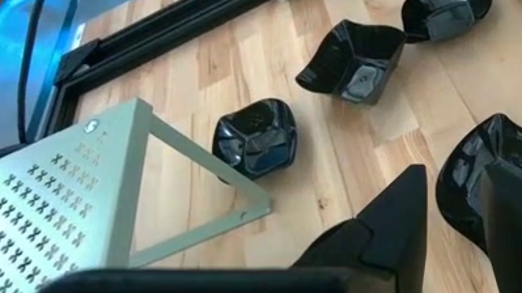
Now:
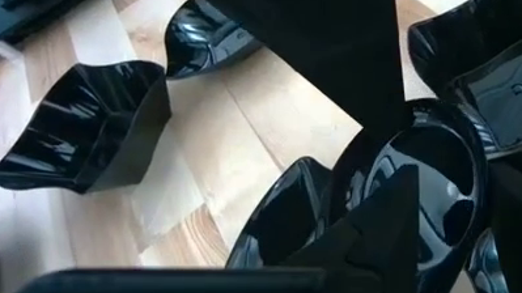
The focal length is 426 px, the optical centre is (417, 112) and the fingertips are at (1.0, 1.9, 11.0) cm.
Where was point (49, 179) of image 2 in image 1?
[325, 89]
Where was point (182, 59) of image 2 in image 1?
[409, 29]
